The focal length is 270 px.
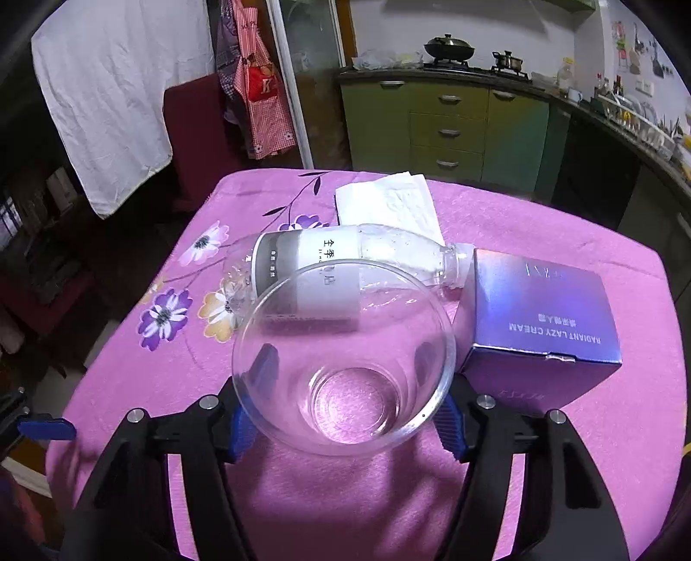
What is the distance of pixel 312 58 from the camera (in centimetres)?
95.2

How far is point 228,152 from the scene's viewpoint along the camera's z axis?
41.37 inches

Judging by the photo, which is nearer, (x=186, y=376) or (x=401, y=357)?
(x=401, y=357)

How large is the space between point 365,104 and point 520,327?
1.626 metres

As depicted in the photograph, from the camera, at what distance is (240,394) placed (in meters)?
0.077

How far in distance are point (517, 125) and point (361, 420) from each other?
1.677 meters

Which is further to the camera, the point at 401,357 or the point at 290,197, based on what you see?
the point at 290,197

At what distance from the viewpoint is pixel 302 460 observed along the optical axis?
0.412ft

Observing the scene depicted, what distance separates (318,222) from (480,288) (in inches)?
7.55

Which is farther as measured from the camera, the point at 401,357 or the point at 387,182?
the point at 387,182

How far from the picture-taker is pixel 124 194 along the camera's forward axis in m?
0.593

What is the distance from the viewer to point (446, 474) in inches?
4.25

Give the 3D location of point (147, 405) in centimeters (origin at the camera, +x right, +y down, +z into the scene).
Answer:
(-15.8, 9.7, 15.3)

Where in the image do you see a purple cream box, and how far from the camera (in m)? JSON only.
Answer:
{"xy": [539, 315], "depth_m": 0.083}

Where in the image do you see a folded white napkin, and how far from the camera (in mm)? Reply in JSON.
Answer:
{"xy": [388, 203], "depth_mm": 242}

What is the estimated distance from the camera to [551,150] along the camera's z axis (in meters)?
1.012

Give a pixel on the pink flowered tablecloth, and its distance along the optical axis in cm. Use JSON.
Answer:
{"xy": [346, 488], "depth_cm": 11.2}

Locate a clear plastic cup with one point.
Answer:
(346,358)

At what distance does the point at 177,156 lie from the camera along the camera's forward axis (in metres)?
0.787

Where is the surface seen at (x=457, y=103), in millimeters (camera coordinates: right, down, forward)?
(628, -1004, 1133)

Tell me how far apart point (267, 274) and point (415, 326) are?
0.094m

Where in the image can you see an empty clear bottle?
(311,268)

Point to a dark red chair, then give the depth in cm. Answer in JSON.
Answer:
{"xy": [203, 130], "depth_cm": 84.7}
